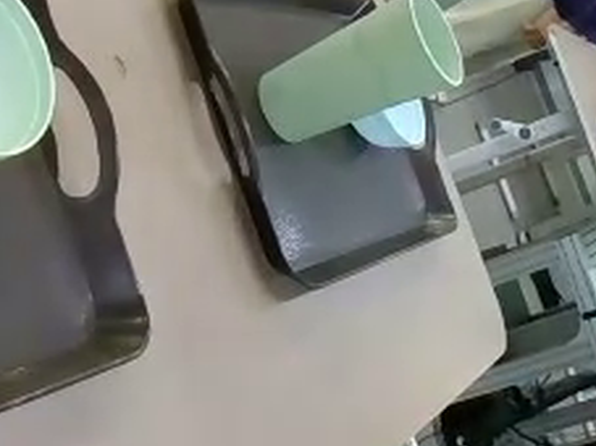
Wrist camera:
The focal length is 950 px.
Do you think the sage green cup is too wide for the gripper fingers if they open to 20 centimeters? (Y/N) N
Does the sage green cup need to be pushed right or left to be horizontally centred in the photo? left
